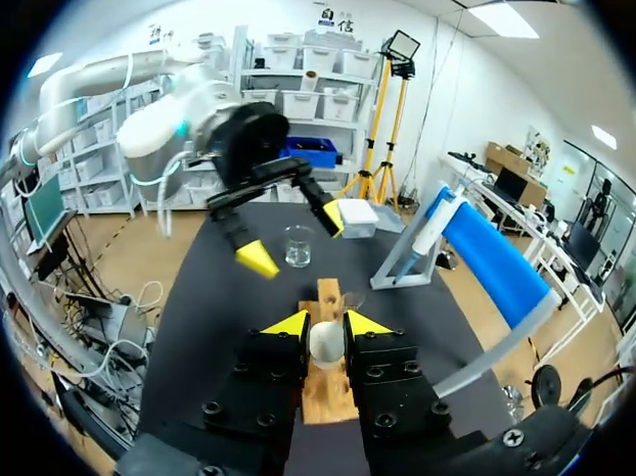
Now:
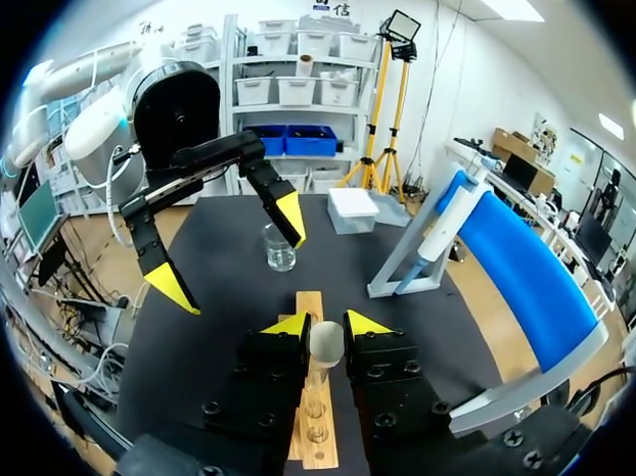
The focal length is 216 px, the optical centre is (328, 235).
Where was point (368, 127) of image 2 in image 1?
[367, 141]
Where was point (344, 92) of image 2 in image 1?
[345, 107]
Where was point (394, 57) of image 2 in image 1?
[393, 74]
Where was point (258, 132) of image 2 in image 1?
hidden
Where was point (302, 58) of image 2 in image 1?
[307, 74]
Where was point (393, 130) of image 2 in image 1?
[390, 144]
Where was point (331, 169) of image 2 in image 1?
[330, 180]
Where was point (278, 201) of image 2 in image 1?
[324, 207]
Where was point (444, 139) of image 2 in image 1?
[438, 153]
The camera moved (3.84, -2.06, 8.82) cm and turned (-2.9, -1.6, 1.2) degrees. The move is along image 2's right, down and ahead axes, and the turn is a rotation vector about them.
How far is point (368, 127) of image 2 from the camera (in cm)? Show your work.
Same point in image 1: (367, 141)
Lens distortion: too large to triangulate
Depth ≈ 154.7 cm
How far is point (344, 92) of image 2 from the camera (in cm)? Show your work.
Same point in image 1: (345, 107)
Lens distortion: too large to triangulate
Depth ≈ 140.6 cm
